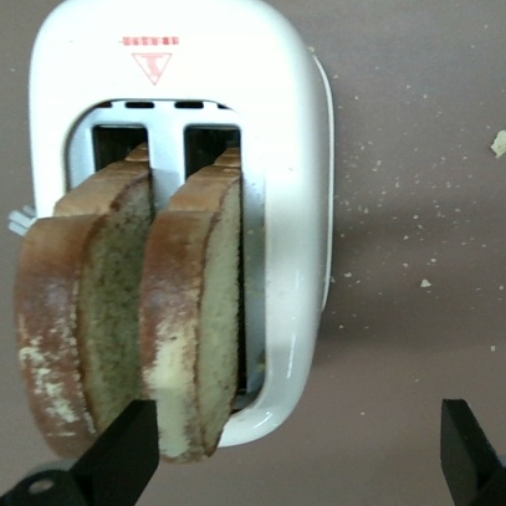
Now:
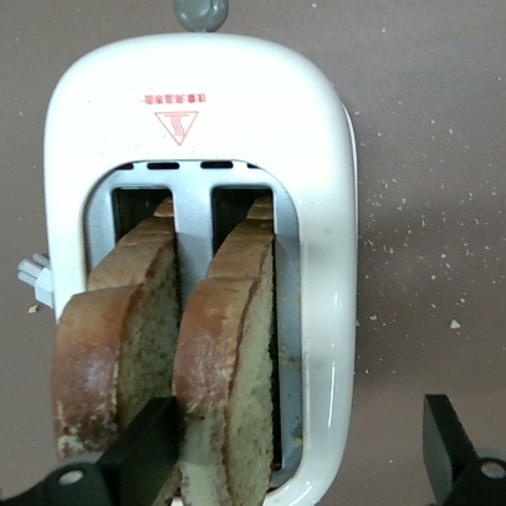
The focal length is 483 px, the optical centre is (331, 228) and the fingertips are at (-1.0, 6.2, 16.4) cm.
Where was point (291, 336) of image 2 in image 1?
[256, 267]
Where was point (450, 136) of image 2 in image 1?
[424, 101]
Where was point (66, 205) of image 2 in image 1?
[48, 141]
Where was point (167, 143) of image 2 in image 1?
[143, 83]
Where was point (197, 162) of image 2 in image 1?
[170, 101]
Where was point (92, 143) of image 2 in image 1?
[74, 81]
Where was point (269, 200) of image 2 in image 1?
[237, 147]
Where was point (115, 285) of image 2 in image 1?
[79, 213]
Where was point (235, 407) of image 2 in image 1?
[202, 326]
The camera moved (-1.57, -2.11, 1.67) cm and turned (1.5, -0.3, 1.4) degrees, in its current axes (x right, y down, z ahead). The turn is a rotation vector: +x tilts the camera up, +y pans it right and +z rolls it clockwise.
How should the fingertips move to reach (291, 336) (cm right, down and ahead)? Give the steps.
Match in image 1: (256, 267)
Lens distortion: small
Corrected for the turn = (256, 267) rotated by (-1.5, 0.3, -1.4) degrees = (260, 282)
Shift in y = 282 − 336 = -54 px
Pixels from centre = 282 − 228 = 54 px
Depth = (focal length × move down − pixels from centre × move ahead) / shift = (483 × (-2.11) − 54 × 1.67) / (-54) = (-1019.13 − 90.18) / (-54) = -1109.31 / (-54) = 20.5 cm
Right of the camera = (x − centre x) × depth / focal length = (291 − 331) × 20.5 / 483 = -1.7 cm
Down from the camera = (y − centre y) × depth / focal length = (336 − 228) × 20.5 / 483 = 4.6 cm
From the fingertips = (right, down, depth) − fingertips = (-1.7, 4.6, 20.5) − (-1.0, 6.2, 16.4) = (-0.7, -1.6, 4.1) cm
Is that point where the fingertips would close? no
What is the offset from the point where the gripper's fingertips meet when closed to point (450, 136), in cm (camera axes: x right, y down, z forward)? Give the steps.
Match in image 1: (424, 101)
Lens distortion: small
Corrected for the turn = (424, 101) rotated by (-1.5, 0.3, -1.4) degrees = (423, 112)
Shift in x = 423 − 450 = -27 px
Pixels from centre = 423 − 331 = 92 px
Depth = (focal length × move right − pixels from centre × move ahead) / shift = (483 × (-1.57) − 92 × 1.67) / (-27) = (-758.31 − 153.64) / (-27) = -911.95 / (-27) = 33.8 cm
Right of the camera = (x − centre x) × depth / focal length = (450 − 331) × 33.8 / 483 = 8.3 cm
Down from the camera = (y − centre y) × depth / focal length = (136 − 228) × 33.8 / 483 = -6.4 cm
From the fingertips = (right, down, depth) − fingertips = (8.3, -6.4, 33.8) − (-1.0, 6.2, 16.4) = (9.3, -12.6, 17.4) cm
Is that point where the fingertips would close? no
